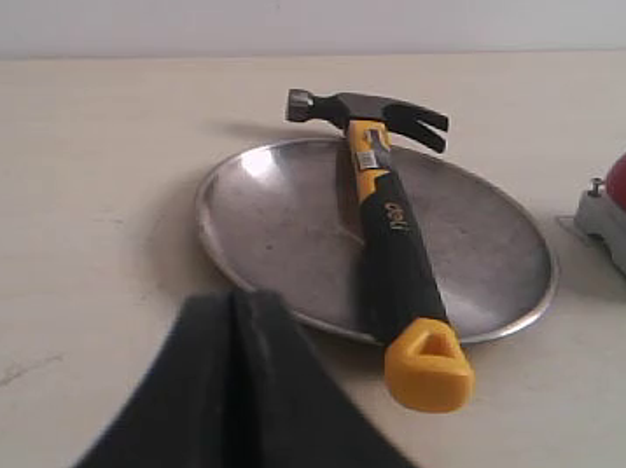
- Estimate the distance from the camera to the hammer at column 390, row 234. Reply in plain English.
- Judging by eye, the hammer at column 390, row 234 is 44 cm from the camera.
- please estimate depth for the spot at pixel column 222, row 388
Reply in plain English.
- In camera coordinates, the spot at pixel column 222, row 388 has a depth of 9 cm.
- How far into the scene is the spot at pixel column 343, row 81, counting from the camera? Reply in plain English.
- The spot at pixel column 343, row 81 is at a depth of 70 cm.
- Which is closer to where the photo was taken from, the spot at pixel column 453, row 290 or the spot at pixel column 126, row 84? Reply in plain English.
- From the camera's viewpoint, the closer of the spot at pixel column 453, row 290 and the spot at pixel column 126, row 84 is the spot at pixel column 453, row 290.
